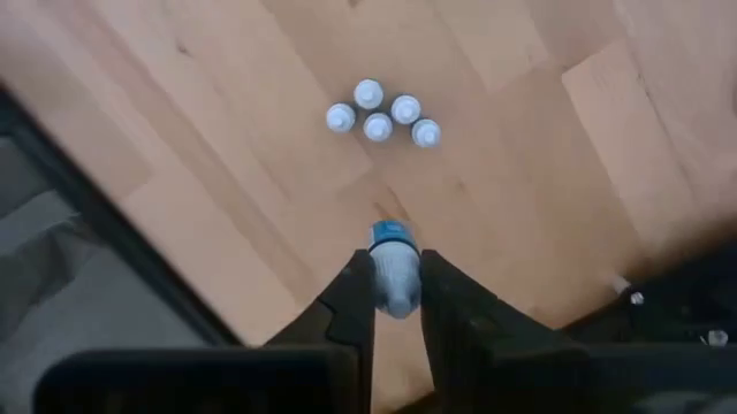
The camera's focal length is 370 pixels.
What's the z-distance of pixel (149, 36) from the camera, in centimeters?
Looks like 25.0cm.
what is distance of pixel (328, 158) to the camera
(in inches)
Roughly 10.8in.
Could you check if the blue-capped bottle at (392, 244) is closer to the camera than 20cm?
yes
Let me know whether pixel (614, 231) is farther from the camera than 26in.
no
